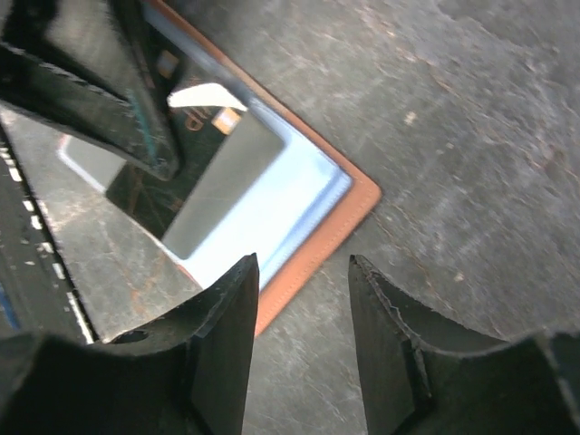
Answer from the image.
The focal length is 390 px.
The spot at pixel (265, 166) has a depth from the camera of 7.3 in.
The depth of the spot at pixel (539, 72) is 5.7 in.
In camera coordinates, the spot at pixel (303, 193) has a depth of 7.1 in.
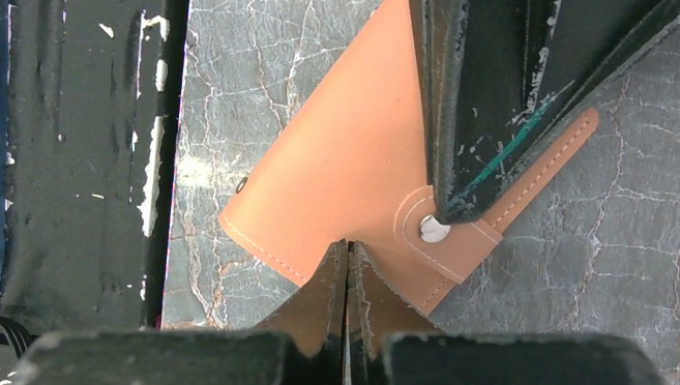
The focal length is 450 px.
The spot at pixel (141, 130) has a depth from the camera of 6.7 in.
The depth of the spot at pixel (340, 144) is 5.6 in.
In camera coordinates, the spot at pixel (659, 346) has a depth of 6.5 in.
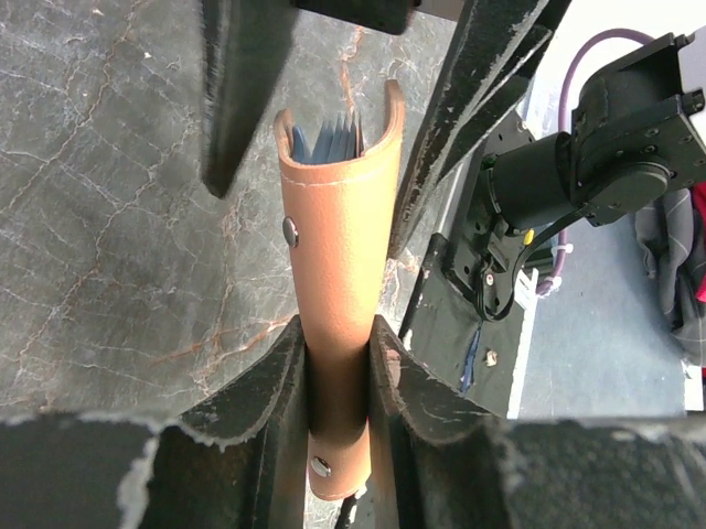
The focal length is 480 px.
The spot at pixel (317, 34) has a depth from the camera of 11.3 in.
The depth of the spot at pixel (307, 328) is 4.5 in.
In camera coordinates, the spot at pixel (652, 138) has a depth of 10.5 in.
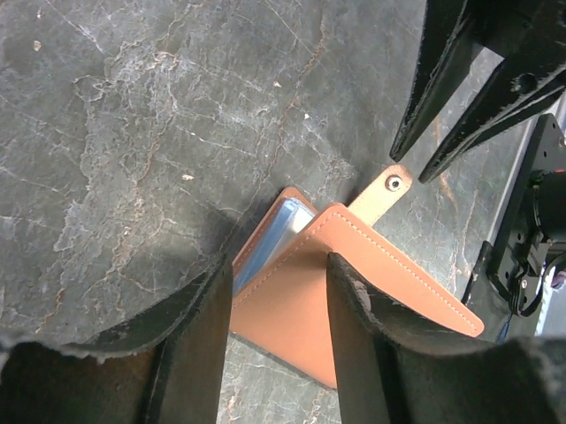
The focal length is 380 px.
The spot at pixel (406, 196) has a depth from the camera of 10.3 in.
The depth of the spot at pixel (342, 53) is 9.2 in.
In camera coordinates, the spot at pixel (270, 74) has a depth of 8.0 in.
